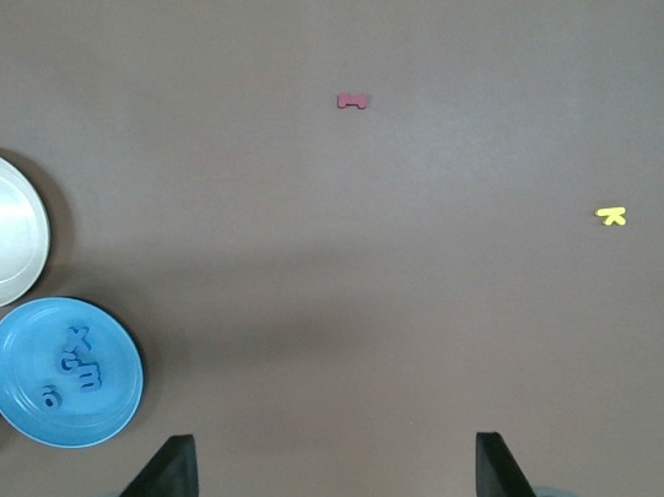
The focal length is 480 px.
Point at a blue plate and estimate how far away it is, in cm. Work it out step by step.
Location: (61, 362)
Edges: (63, 298), (63, 447)
Apparent size = 447 − 298 = 149 px
True size ≈ 19.6 cm
Distance = focal length × true size ÷ apparent size = 480 × 19.6 ÷ 149 = 63.1 cm
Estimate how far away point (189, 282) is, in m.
0.595
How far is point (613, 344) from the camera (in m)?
0.600
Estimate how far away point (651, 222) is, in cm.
57.8
